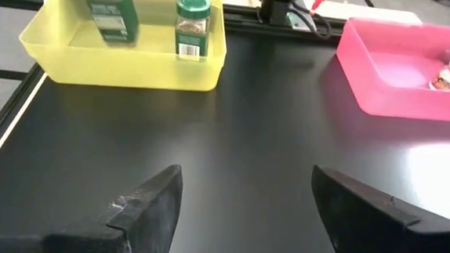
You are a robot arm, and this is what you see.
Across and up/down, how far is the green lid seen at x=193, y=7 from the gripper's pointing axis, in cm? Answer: 5.6 centimeters to the left; 9.4 centimeters up
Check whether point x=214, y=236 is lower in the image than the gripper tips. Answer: yes
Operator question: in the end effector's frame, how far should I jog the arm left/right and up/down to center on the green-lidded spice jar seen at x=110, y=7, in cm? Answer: 17.8 centimeters to the left; 9.9 centimeters up
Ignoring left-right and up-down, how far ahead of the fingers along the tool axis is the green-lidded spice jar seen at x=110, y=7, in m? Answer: 0.302 meters
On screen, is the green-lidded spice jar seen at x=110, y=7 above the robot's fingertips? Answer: yes
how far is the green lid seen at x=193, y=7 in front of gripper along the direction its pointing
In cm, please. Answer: 25.7 centimeters
